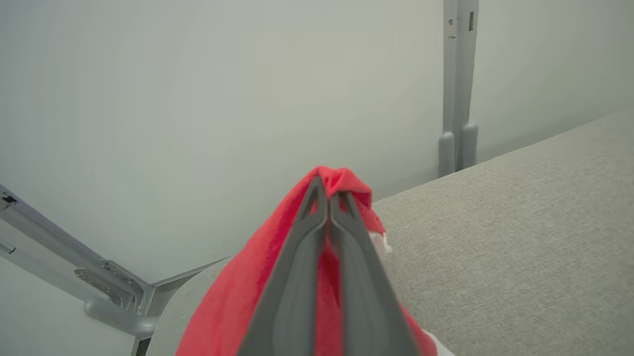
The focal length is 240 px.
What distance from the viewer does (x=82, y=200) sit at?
52.9cm

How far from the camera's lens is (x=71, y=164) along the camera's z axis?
479 mm

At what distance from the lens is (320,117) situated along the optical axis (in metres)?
0.516

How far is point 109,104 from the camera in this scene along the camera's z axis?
43.2 cm

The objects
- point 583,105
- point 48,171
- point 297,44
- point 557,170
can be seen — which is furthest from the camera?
point 583,105

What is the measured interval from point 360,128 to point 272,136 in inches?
7.81

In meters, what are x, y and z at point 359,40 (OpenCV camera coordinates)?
(0.080, -0.240, 0.443)

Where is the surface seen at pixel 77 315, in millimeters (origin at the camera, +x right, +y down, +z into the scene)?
(-514, 314, 486)

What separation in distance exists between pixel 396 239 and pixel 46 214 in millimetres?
763

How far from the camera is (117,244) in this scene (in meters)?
0.619

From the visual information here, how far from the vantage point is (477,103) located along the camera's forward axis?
560 mm

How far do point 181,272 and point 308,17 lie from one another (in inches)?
29.99

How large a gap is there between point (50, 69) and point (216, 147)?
30.0 cm

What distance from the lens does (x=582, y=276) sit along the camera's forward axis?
0.203 meters

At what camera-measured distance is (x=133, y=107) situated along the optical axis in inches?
17.39

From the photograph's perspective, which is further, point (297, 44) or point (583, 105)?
point (583, 105)

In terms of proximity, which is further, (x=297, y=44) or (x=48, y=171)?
(x=48, y=171)

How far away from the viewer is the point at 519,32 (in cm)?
48.0

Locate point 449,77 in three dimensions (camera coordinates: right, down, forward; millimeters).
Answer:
(286, -198, 511)

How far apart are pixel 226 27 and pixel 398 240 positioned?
425 millimetres

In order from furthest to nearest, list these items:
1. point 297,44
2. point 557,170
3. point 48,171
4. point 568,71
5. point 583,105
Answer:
point 583,105
point 568,71
point 48,171
point 297,44
point 557,170

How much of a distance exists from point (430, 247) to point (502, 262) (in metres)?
0.069

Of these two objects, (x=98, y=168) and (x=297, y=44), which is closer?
(x=297, y=44)
